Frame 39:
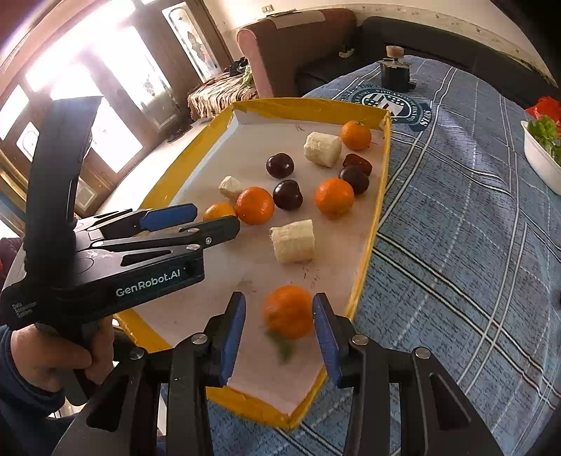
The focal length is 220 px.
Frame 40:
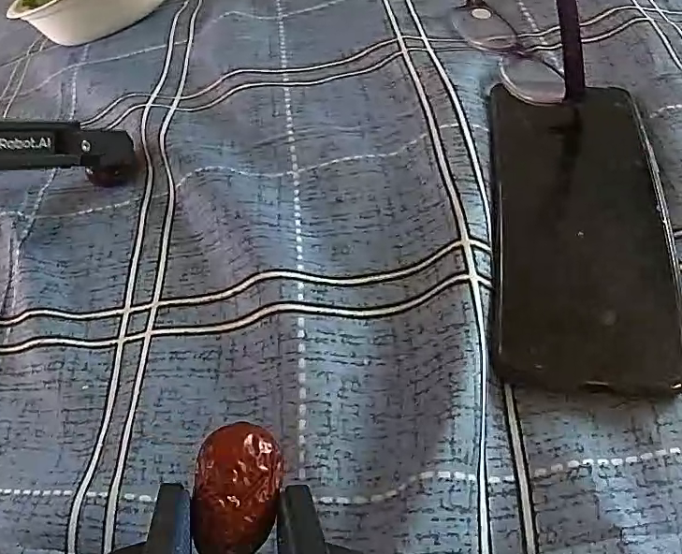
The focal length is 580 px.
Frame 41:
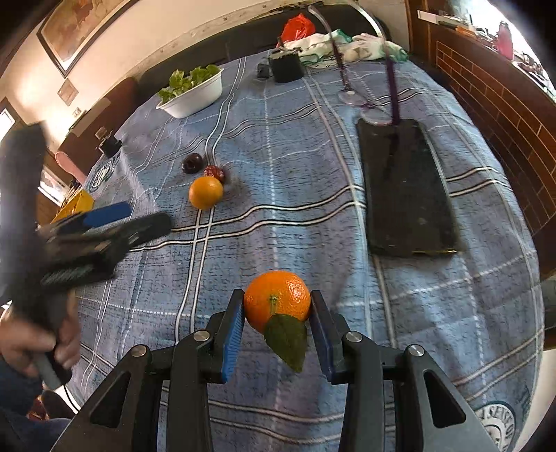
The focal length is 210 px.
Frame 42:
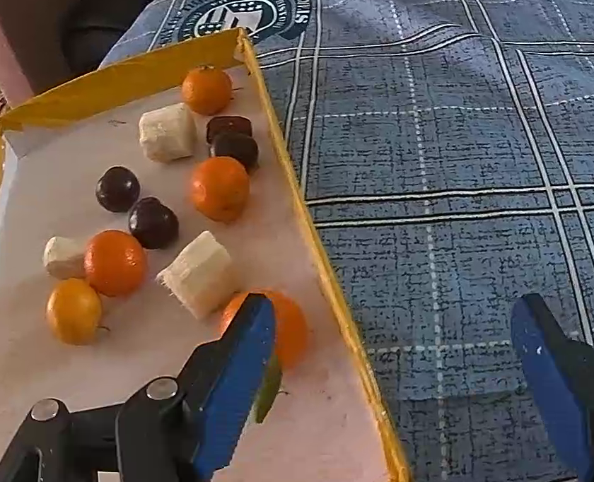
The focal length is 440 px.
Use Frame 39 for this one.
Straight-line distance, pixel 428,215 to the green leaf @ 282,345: 0.175 m.
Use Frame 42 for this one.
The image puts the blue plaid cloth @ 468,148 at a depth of 0.243 m.
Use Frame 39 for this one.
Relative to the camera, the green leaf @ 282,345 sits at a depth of 0.150 m.
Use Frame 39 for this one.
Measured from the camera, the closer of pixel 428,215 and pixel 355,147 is pixel 428,215.
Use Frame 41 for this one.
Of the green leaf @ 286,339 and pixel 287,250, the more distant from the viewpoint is pixel 287,250.
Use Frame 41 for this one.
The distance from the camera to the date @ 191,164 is 0.240 m.
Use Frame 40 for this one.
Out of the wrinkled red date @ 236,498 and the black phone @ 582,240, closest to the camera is the wrinkled red date.
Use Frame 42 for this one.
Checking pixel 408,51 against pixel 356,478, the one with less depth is pixel 356,478.
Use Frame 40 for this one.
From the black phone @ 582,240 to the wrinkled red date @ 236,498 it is 0.169 m.
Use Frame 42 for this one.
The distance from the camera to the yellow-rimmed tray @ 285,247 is 0.229 m.
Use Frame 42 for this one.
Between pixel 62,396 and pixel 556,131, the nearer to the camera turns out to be pixel 62,396.
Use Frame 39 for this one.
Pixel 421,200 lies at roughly 0.176 m from the camera.
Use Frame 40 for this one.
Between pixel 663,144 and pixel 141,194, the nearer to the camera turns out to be pixel 663,144.
